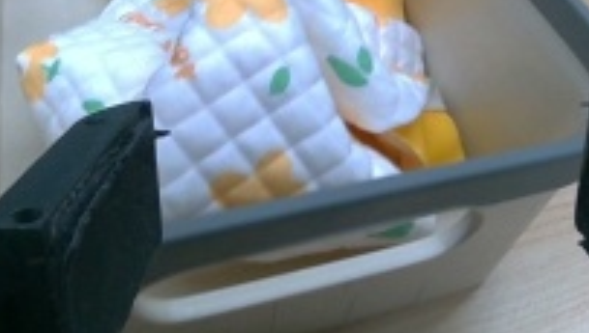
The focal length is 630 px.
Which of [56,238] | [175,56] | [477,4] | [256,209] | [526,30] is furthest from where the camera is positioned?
[477,4]

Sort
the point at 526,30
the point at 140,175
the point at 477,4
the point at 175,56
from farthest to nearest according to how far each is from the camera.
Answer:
the point at 477,4
the point at 526,30
the point at 175,56
the point at 140,175

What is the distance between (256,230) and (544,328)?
13.2 centimetres

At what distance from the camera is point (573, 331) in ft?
0.712

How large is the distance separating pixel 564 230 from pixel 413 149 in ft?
0.260

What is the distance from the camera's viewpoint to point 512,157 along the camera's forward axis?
143 millimetres

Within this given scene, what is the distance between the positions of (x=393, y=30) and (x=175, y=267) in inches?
5.98

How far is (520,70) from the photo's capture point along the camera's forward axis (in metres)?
0.207

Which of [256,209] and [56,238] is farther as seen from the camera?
[256,209]

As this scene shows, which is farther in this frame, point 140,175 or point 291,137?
point 291,137

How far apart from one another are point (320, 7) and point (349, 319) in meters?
0.100

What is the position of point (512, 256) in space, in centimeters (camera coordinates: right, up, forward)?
(8.0, -3.3, 23.3)

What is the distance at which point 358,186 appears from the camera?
0.445ft

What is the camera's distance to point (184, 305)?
0.157 m

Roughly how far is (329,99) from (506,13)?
0.081 meters

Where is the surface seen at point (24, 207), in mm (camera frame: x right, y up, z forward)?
(-29, -4, 69)

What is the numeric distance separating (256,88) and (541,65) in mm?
96

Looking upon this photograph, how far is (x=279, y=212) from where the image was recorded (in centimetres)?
13.1

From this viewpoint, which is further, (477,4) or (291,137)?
(477,4)

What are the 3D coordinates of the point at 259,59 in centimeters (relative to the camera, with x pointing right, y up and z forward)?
(-0.9, 2.8, 16.2)

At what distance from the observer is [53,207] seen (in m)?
0.068

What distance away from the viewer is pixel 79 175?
0.247 feet

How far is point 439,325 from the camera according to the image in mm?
215
